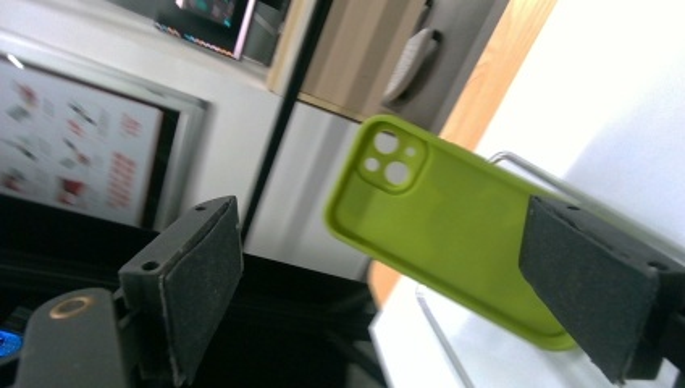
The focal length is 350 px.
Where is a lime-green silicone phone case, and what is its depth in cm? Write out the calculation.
Position in the image: (427, 209)
Edges: (438, 290), (502, 170)
Size in the image = √((502 − 438)² + (290 − 170)²) = 136 px
Real size ≈ 7.6 cm
Distance = focal length × real size / size in the image = 350 × 7.6 / 136 = 19.6 cm
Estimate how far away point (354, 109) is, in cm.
135.2
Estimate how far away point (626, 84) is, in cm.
20.7
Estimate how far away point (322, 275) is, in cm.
132.6
